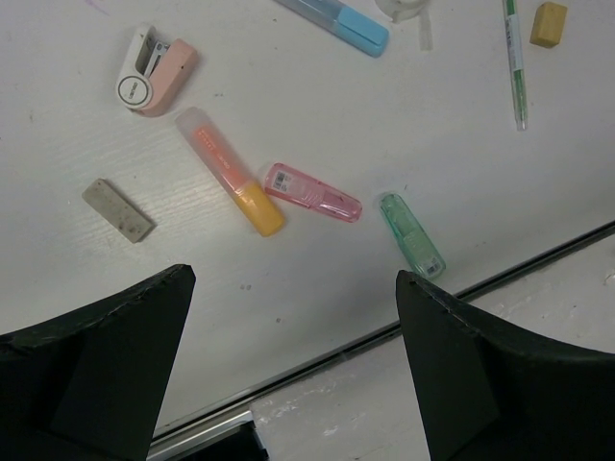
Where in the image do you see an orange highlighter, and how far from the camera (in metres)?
(229, 183), 0.298 metres

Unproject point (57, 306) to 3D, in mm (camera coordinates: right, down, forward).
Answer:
(-200, 58, 299)

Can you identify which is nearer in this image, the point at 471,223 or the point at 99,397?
the point at 99,397

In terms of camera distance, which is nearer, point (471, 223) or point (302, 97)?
point (302, 97)

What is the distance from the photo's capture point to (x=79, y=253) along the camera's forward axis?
0.298 m

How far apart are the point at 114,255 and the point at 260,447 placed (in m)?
0.206

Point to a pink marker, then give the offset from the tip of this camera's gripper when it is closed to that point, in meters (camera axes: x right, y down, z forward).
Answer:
[312, 192], offset (0.010, -0.051, 0.162)

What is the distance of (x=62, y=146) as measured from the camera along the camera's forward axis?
0.956ft

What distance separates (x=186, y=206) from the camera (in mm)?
308

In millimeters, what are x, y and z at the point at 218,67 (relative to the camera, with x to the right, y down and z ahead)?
(-72, -135, 304)

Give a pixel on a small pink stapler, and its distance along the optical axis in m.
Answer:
(152, 79), 0.276 m

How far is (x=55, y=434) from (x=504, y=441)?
87mm

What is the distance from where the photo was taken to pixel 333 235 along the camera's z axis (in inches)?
12.92

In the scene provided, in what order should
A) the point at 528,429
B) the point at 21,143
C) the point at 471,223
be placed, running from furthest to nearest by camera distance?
the point at 471,223 → the point at 21,143 → the point at 528,429

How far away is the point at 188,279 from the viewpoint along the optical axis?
5.84 inches

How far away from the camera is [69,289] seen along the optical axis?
299 mm

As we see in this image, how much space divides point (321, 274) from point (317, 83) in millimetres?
163

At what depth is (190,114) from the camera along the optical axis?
0.293 metres

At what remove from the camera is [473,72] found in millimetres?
336

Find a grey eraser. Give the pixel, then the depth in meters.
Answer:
[118, 210], 0.291 meters

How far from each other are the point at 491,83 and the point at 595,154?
0.421ft
